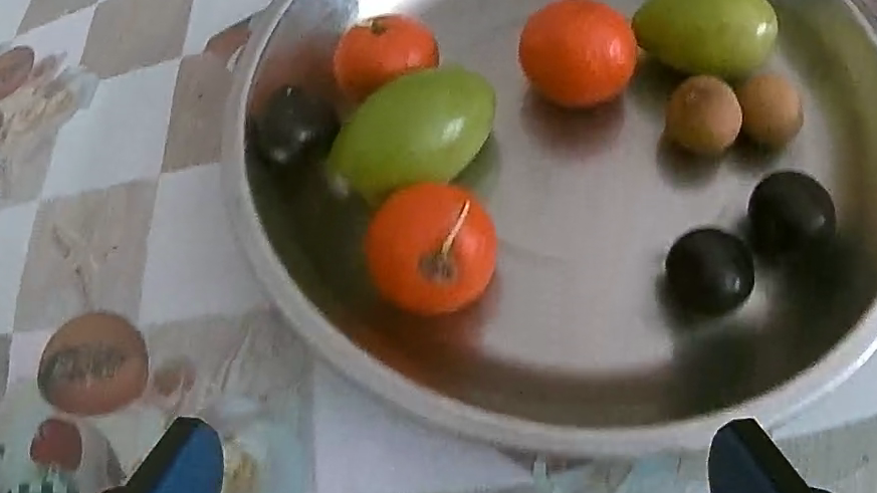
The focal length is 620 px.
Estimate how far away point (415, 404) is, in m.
0.139
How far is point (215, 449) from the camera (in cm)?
10.5
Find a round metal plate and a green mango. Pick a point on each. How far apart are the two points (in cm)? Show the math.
Round metal plate: pixel (573, 357), depth ≈ 17.0 cm
Green mango: pixel (422, 126), depth ≈ 17.5 cm
Gap across the image ≈ 7.9 cm
Depth gap = 17.5 - 17.0 = 0.5 cm
Distance = sqrt(gap across the image^2 + depth gap^2) = sqrt(7.9^2 + 0.5^2) = 7.9 cm
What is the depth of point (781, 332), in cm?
16.0
